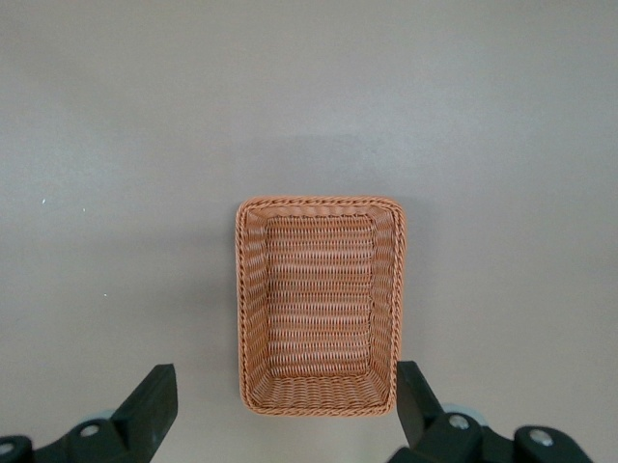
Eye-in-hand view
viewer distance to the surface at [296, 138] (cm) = 57.7
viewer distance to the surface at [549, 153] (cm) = 56.8
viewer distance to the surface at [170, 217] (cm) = 60.3
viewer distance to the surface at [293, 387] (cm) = 61.3
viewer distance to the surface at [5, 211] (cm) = 61.0
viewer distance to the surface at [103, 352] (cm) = 63.9
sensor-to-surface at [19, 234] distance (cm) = 61.5
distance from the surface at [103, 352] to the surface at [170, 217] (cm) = 26.8
